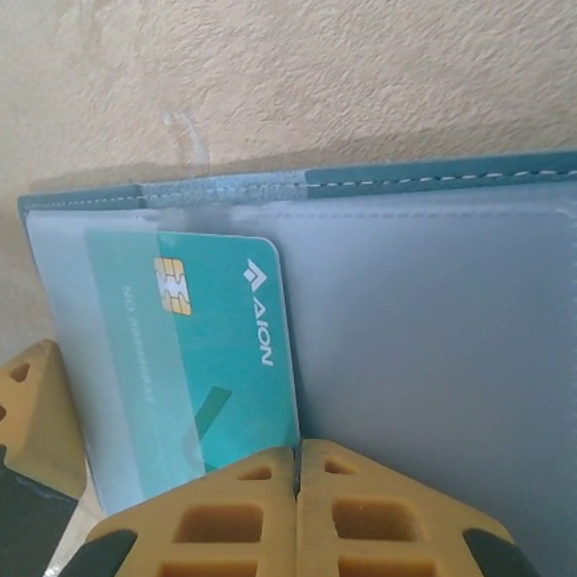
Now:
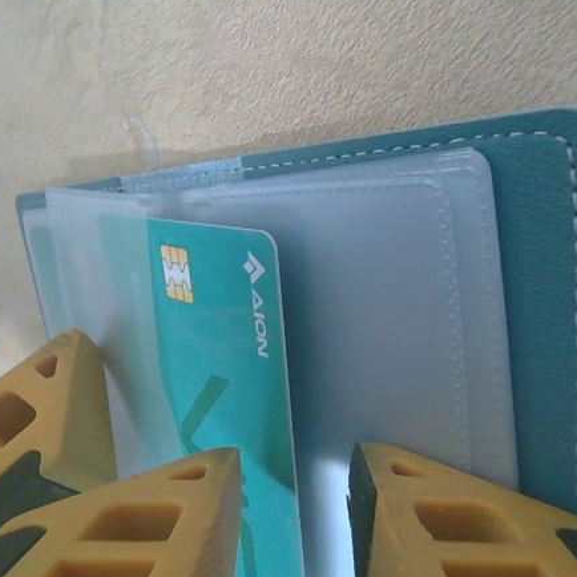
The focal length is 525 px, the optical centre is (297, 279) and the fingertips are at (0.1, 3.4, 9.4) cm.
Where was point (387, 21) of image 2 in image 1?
[546, 30]
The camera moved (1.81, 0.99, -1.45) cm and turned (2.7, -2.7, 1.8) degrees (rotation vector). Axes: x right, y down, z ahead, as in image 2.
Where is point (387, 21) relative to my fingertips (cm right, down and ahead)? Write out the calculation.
In image 1: (546, 30)
Lens distortion: small
With the camera's turn undone = (546, 30) rotated by (-2.7, 2.7, -1.8) degrees = (564, 46)
Shift in x = 564 - 387 = 177 px
Pixels from centre = 564 - 297 = 267 px
Depth = (focal length * move right - pixels from centre * move ahead) / shift = (525 * 1.81 - 267 * (-1.45)) / 177 = (950.25 - (-387.15)) / 177 = 1337.4 / 177 = 7.6 cm
Right of the camera = (x - centre x) * depth / focal length = (387 - 297) * 7.6 / 525 = 1.3 cm
Down from the camera = (y - centre y) * depth / focal length = (21 - 279) * 7.6 / 525 = -3.7 cm
Offset = (right, down, depth) - fingertips = (1.3, -3.7, 7.6) - (0.1, 3.4, 9.4) = (1.2, -7.1, -1.8) cm
Is that point where the fingertips would close? no
